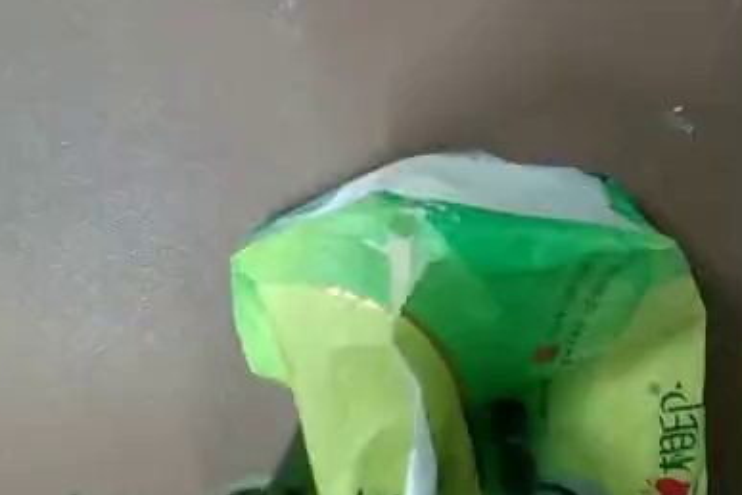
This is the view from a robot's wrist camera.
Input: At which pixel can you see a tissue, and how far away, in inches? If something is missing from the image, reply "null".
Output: [461, 327], 5 inches
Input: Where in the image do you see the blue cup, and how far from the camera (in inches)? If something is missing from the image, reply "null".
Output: null
